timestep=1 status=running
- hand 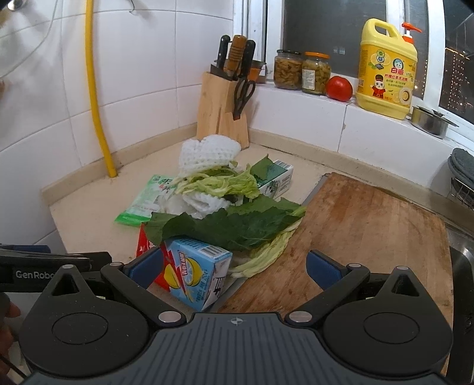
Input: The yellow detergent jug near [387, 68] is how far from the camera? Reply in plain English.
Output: The camera is 33.4 cm from the yellow detergent jug near [387, 68].
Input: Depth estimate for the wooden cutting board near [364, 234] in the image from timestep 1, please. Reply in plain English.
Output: The camera is 30.3 cm from the wooden cutting board near [364, 234] in the image from timestep 1.
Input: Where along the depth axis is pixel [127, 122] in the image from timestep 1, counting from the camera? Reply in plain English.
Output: I'd say 50.3 cm.
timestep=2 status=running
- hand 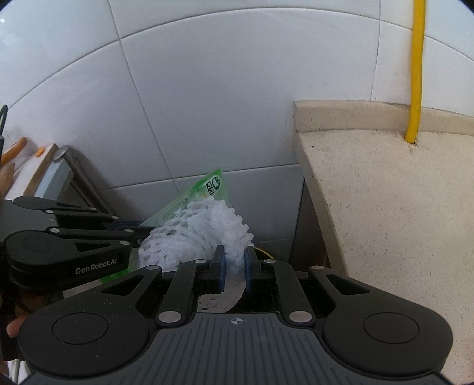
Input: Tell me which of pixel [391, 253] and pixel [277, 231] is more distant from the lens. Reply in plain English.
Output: Pixel [277, 231] is further away.
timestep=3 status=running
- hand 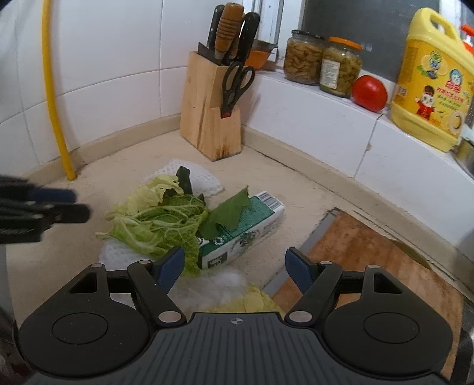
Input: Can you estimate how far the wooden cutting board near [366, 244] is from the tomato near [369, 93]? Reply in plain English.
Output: Roughly 26.4 cm.
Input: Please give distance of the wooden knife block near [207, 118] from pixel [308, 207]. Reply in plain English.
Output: About 25.1 cm apart.
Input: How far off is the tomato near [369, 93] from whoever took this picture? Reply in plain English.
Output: The depth is 30.8 cm.
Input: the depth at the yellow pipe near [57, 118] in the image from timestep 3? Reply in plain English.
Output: Estimated at 30.1 cm.
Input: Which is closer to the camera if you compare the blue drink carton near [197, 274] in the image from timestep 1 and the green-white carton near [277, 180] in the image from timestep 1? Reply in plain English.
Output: That's the blue drink carton.
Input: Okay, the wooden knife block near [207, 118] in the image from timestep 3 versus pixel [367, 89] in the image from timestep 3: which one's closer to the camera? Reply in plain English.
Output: Closer: pixel [367, 89] in the image from timestep 3
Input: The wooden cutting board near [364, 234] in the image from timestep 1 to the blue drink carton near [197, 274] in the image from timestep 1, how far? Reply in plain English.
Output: About 25.7 cm.
